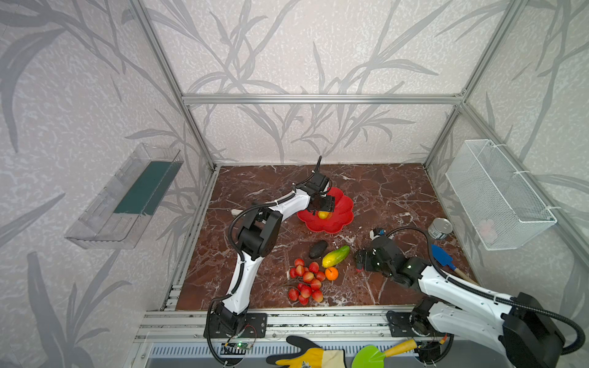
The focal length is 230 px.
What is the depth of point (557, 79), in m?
0.627
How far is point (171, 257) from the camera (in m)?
0.926
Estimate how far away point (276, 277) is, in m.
0.858
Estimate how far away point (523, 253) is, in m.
0.722
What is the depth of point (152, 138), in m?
0.820
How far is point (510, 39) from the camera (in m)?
0.764
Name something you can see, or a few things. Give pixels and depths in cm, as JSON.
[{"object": "dark fake avocado", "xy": [318, 249], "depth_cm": 87.9}, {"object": "red fake lychee bunch", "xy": [310, 279], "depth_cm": 79.1}, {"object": "green yellow fake mango", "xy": [330, 260], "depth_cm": 85.8}, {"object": "orange fake tangerine", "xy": [332, 274], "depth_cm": 83.9}, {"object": "aluminium base rail", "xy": [351, 324], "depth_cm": 77.0}, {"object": "green circuit board", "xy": [239, 345], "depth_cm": 71.7}]
